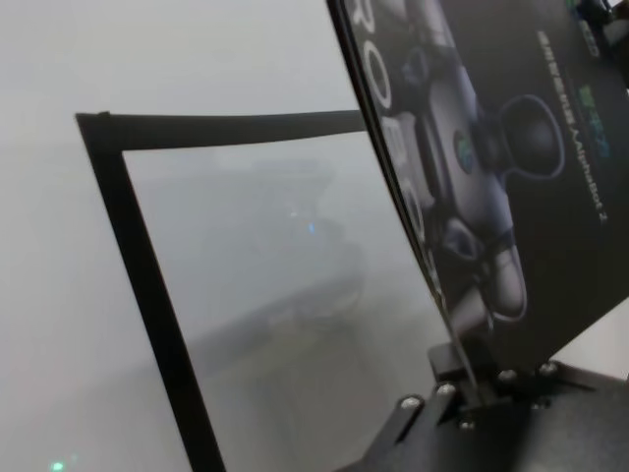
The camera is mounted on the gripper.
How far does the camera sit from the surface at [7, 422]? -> 27.3 centimeters.
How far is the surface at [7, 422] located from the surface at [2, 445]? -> 1.0 centimeters.
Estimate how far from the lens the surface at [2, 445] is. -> 26.9 centimeters.
